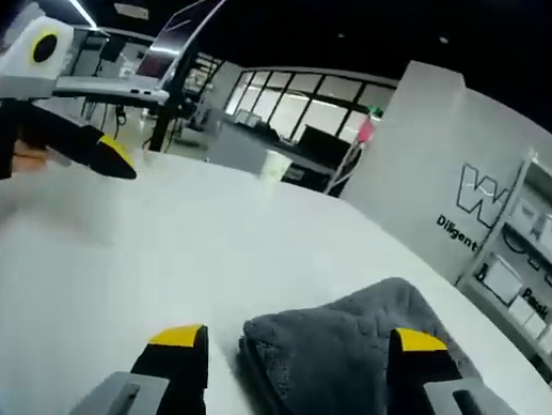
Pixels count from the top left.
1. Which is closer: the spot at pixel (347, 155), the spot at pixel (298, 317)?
The spot at pixel (298, 317).
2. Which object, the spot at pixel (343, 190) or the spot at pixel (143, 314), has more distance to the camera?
The spot at pixel (343, 190).
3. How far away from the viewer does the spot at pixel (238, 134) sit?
222 cm.
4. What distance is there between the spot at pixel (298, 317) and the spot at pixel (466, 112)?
280 cm.
